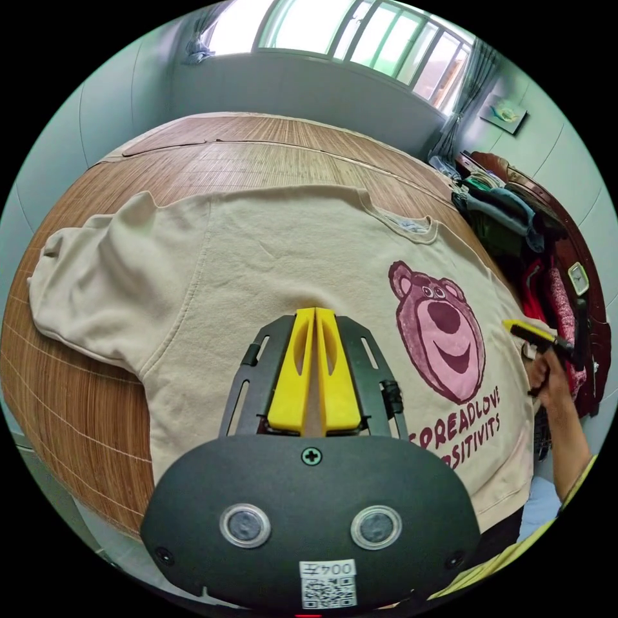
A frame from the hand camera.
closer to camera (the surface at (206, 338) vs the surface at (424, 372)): the surface at (206, 338)
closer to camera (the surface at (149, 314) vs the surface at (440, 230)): the surface at (149, 314)
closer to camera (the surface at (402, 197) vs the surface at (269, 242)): the surface at (269, 242)
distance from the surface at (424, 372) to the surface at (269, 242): 256 mm
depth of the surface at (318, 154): 438 mm
